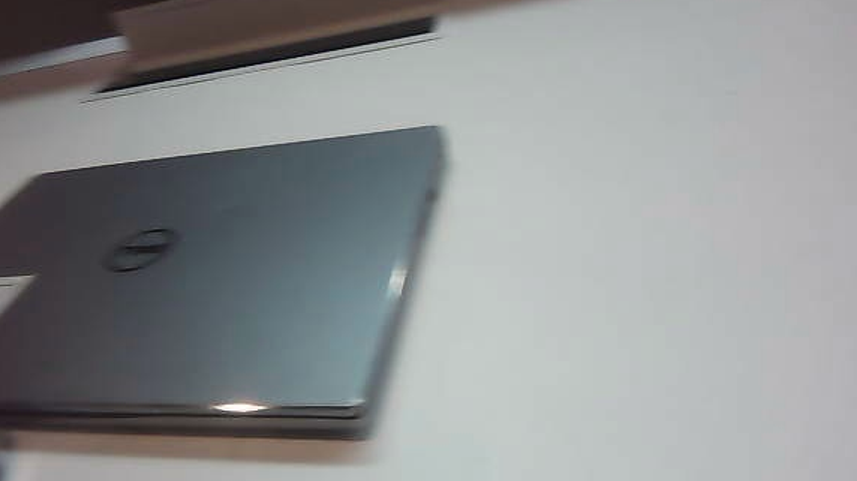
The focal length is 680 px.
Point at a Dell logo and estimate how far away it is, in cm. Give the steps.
Location: (149, 244)
Endpoints: (107, 267), (175, 232)
Size in pixels = sqrt((175 - 107)^2 + (267 - 232)^2) = 76 px
True size: about 4.2 cm
Depth = focal length * true size / size in pixels = 680 * 4.2 / 76 = 37.6 cm
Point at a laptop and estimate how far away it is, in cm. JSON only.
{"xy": [209, 292], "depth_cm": 33.9}
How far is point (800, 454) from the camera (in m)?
0.22
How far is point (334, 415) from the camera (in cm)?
26.0
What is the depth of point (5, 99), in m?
0.82
